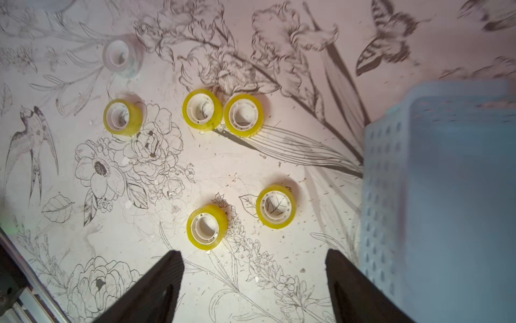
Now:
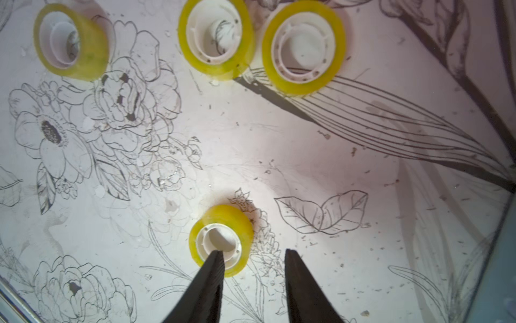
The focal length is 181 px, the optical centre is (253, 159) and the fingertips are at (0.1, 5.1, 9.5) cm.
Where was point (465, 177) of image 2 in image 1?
[339, 173]
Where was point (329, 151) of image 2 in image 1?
[266, 165]
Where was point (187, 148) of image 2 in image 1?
[186, 171]
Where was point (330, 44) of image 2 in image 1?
[256, 111]
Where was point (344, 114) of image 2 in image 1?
[272, 144]
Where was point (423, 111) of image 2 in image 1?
[310, 140]
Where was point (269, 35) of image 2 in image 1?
[227, 109]
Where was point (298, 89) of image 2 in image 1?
[245, 133]
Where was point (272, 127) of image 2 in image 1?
[234, 154]
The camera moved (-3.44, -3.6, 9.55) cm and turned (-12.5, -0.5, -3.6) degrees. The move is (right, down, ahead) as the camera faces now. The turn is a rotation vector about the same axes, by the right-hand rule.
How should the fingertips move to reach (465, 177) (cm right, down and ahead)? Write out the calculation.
Match in image 1: (339, 173)
Lens distortion: small
With the camera's turn undone = (339, 173) rotated by (12.5, 0.5, 3.6) degrees = (341, 139)
Disparity in x = 341 - 465 = -124 px
Pixels from centre = 341 - 253 = 88 px
Depth = (focal length * move right - pixels from centre * move ahead) / disparity = (181 * (-3.44) - 88 * 9.55) / (-124) = (-622.64 - 840.4) / (-124) = -1463.04 / (-124) = 11.8 cm
Right of the camera = (x - centre x) * depth / focal length = (465 - 253) * 11.8 / 181 = 13.8 cm
Down from the camera = (y - centre y) * depth / focal length = (177 - 159) * 11.8 / 181 = 1.2 cm
From the fingertips = (right, down, depth) - fingertips = (13.8, 1.2, 11.8) - (0.1, 5.1, 9.5) = (13.7, -3.9, 2.3) cm
Between the fingers? no
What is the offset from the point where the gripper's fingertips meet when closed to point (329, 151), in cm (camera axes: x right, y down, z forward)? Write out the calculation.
Match in image 1: (266, 165)
Lens distortion: small
With the camera's turn undone = (266, 165) rotated by (12.5, 0.5, 3.6) degrees = (269, 126)
Disparity in x = 269 - 329 = -60 px
Pixels from centre = 269 - 253 = 16 px
Depth = (focal length * move right - pixels from centre * move ahead) / disparity = (181 * (-3.44) - 16 * 9.55) / (-60) = (-622.64 - 152.8) / (-60) = -775.44 / (-60) = 12.9 cm
Right of the camera = (x - centre x) * depth / focal length = (329 - 253) * 12.9 / 181 = 5.4 cm
Down from the camera = (y - centre y) * depth / focal length = (151 - 159) * 12.9 / 181 = -0.6 cm
From the fingertips = (right, down, depth) - fingertips = (5.4, -0.6, 12.9) - (0.1, 5.1, 9.5) = (5.3, -5.7, 3.4) cm
Between the fingers? no
